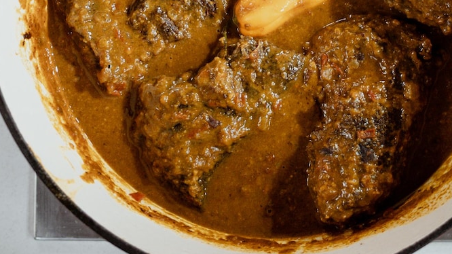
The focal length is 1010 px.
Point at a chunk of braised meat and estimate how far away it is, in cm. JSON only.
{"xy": [364, 113], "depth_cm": 51.6}
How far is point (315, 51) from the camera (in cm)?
52.4
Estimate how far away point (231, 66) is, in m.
0.51
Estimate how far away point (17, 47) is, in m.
0.53
